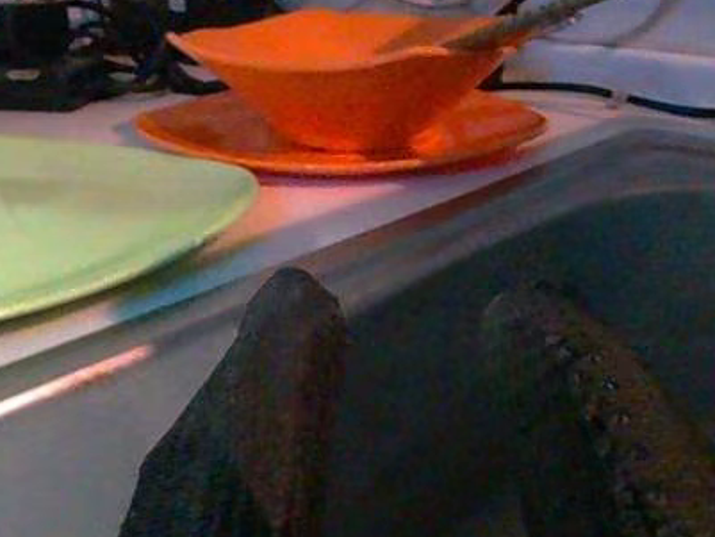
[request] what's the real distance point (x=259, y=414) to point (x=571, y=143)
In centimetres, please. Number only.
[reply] 37.3
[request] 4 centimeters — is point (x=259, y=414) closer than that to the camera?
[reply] No
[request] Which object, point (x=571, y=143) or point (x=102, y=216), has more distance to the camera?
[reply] point (x=571, y=143)
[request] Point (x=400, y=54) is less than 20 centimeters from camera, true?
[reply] No
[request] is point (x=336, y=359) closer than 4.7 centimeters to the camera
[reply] No
